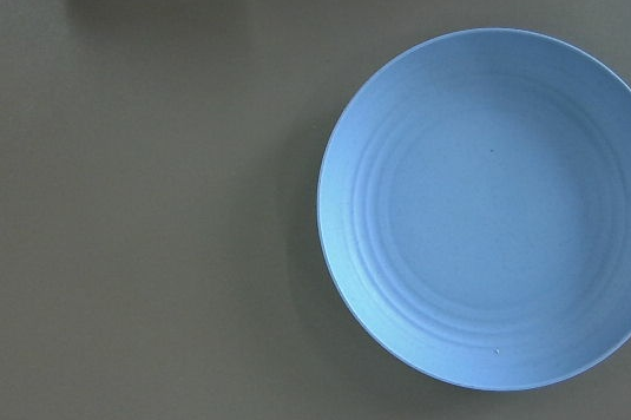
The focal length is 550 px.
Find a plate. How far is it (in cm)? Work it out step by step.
Position in the image: (499, 196)
Edge pixels: (498, 28), (498, 389)
Size in the image = 389 − 28 = 361 px
Actual size ≈ 22.9 cm
Distance = focal length × actual size / size in the image = 550 × 22.9 / 361 = 34.9 cm
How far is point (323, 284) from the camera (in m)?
0.362
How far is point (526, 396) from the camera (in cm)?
35.4
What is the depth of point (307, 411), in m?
0.352
